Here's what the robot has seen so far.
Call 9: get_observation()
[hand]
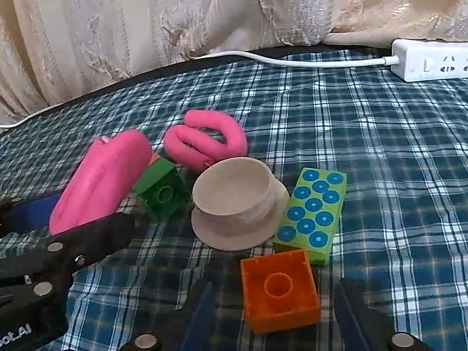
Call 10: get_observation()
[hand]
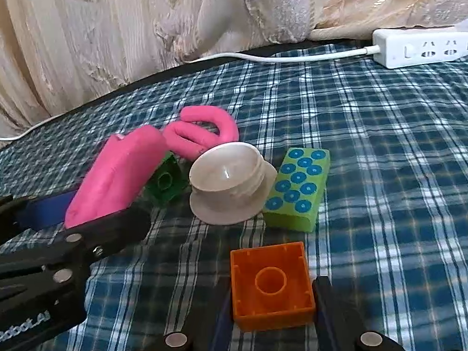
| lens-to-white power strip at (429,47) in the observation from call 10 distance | 27.8 centimeters |
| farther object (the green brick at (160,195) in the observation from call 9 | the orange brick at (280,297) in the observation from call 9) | the green brick |
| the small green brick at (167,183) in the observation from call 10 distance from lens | 20.3 centimeters |
